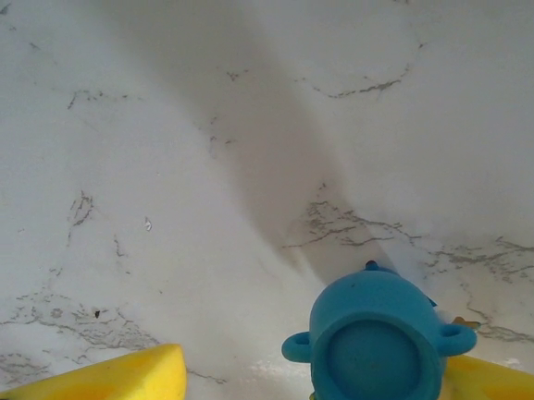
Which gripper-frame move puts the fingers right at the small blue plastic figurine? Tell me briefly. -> 1.5 centimetres right, 2.3 centimetres up and 1.8 centimetres back, gripper frame.
